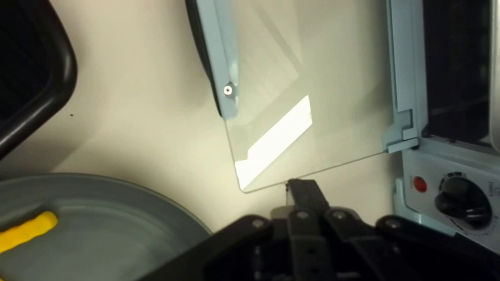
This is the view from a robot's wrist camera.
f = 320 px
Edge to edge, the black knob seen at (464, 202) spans 36 millimetres.
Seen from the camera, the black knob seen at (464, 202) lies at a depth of 218 millimetres.
